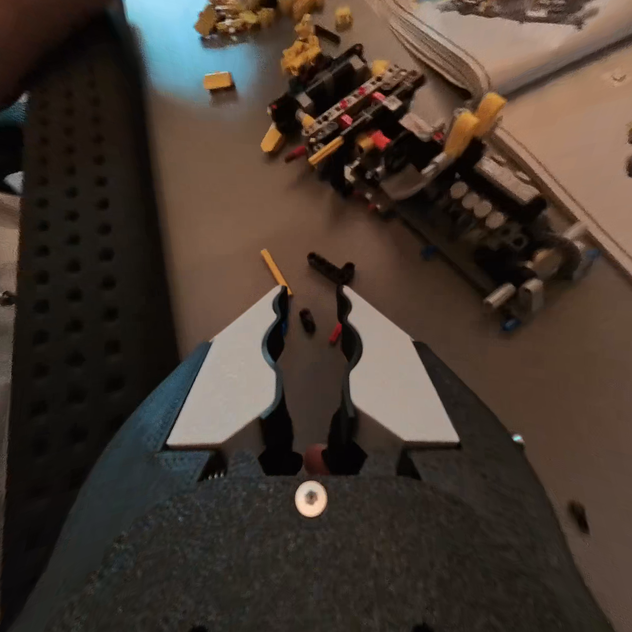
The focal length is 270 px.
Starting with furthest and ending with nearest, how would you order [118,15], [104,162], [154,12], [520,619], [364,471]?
1. [154,12]
2. [118,15]
3. [104,162]
4. [364,471]
5. [520,619]

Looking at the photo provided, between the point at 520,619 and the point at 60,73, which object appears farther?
the point at 60,73

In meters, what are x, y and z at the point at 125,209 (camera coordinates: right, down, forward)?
(-0.135, -0.075, 0.188)

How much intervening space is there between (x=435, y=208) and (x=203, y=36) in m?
0.29

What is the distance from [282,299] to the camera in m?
0.12

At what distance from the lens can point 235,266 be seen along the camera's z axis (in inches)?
7.40

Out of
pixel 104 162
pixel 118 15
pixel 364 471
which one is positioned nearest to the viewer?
pixel 364 471

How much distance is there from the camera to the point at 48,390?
6.07 inches

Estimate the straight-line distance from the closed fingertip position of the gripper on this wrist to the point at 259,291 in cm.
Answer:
4.7

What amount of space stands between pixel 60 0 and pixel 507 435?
16.75 inches

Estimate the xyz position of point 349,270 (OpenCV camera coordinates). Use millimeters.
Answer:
(22, -30, 172)

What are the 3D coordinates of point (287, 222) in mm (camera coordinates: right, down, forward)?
(-21, -69, 194)

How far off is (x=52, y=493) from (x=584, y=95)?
1.359ft

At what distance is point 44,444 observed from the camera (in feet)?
0.48

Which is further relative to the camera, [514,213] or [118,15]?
[118,15]

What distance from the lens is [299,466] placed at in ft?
0.48

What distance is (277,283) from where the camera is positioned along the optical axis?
178mm

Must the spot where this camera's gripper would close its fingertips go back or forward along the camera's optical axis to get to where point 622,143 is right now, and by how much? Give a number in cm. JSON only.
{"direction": "forward", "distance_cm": 2.3}

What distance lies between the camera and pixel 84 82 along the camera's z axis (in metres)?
0.23

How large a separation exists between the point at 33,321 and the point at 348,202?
0.22 metres

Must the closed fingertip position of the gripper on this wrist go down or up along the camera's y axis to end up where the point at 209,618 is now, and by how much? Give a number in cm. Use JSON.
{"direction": "down", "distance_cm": 5.8}

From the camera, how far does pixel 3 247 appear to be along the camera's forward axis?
20.6 centimetres

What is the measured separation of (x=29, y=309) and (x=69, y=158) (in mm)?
123

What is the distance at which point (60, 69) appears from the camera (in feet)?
0.78

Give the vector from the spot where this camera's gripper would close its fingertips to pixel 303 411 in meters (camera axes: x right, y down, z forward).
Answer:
(-0.007, 0.072, 0.004)

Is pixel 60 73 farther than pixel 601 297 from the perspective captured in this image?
Yes

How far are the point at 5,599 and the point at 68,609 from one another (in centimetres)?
17.1
